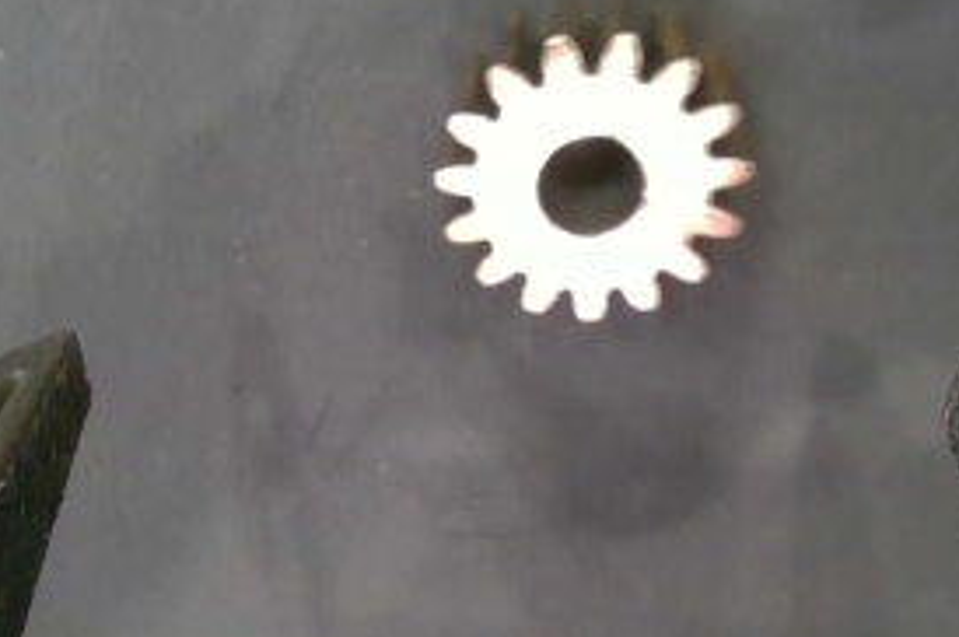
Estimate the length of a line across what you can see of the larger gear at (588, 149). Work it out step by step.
True span ~ 3.6 cm
Endpoints: (567, 37), (614, 288)
Apparent span = sqrt((614 - 567)**2 + (288 - 37)**2) = 255 px
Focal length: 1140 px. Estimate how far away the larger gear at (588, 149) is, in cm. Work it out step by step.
Distance from the camera = focal length * true span / apparent span = 1140 * 3.6 / 255 = 16.1 cm
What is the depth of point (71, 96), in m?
0.181
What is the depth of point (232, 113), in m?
0.180
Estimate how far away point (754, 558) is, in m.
0.224
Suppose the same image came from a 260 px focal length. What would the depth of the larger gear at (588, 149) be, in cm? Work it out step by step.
Distance from the camera = focal length * true span / apparent span = 260 * 3.6 / 255 = 3.7 cm
